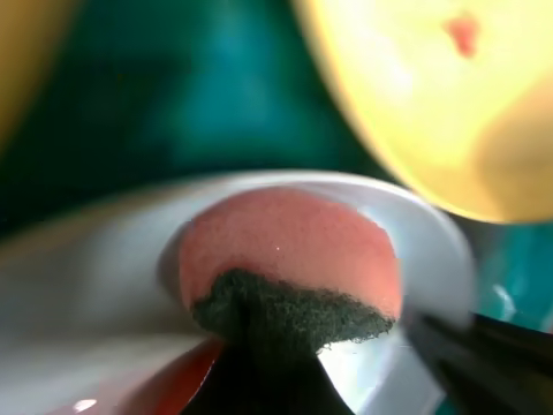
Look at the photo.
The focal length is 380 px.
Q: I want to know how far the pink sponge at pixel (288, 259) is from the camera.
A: approx. 8.9 centimeters
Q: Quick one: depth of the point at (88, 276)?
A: approx. 8.3 centimeters
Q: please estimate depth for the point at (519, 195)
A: approx. 12.1 centimeters
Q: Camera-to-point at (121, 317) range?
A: approx. 9.2 centimeters
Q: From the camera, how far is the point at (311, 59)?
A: approx. 8.5 centimeters
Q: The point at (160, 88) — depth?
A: approx. 7.3 centimeters
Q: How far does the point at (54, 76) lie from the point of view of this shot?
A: approx. 6.5 centimeters
